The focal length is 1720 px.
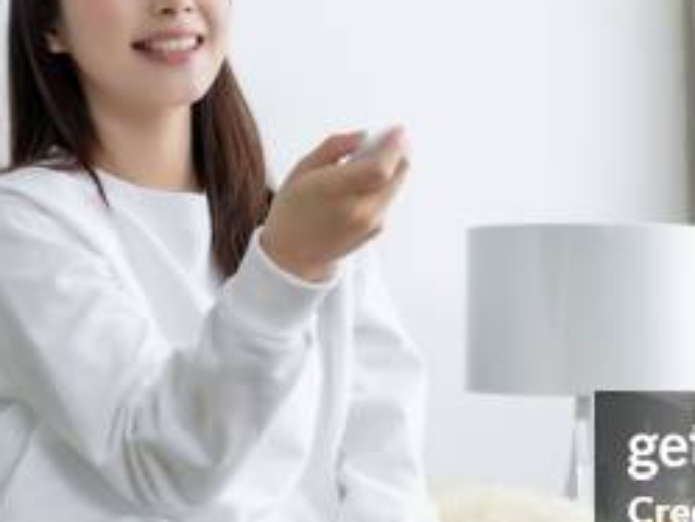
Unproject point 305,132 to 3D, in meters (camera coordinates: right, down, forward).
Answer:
(-0.05, -0.17, 2.26)

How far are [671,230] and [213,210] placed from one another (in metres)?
0.73

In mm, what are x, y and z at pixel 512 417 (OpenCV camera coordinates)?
(241, 229, 2511)

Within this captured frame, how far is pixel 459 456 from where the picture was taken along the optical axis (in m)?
2.44

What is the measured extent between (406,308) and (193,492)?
1085mm

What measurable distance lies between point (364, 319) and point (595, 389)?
0.56 metres

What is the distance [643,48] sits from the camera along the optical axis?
2724mm

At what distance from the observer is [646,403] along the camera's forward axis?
2439 mm

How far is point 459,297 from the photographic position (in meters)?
2.42

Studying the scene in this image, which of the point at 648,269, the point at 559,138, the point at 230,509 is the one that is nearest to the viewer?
the point at 230,509

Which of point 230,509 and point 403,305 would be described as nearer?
point 230,509

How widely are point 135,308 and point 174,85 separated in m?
0.27

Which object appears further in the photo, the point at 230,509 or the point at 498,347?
the point at 498,347

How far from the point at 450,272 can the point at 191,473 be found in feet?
3.86

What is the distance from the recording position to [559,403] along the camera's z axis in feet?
8.44

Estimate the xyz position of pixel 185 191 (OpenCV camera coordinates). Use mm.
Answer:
(-152, -65, 1632)

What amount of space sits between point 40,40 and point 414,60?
86 centimetres

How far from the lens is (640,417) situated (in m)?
2.40

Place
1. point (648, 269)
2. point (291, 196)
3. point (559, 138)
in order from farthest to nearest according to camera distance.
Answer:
1. point (559, 138)
2. point (648, 269)
3. point (291, 196)

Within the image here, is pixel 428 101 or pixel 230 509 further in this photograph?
pixel 428 101

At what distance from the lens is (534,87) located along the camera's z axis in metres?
2.55

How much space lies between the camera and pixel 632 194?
270 cm

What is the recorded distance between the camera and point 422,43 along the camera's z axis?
2.41 meters
